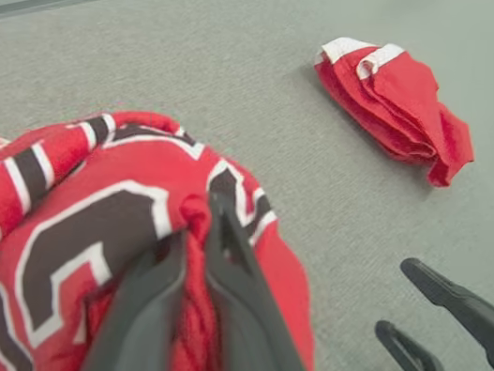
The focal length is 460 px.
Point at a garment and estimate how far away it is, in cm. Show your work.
Pixel: (381, 86)
Endpoints: (337, 39), (462, 165)
Apparent size = √((462 − 337)² + (165 − 39)²) = 177 px
Actual size ≈ 16.4 cm
Distance = focal length × actual size ÷ apparent size = 460 × 16.4 ÷ 177 = 42.6 cm
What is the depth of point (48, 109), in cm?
31.1
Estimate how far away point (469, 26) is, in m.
1.717
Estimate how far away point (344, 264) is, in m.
0.341
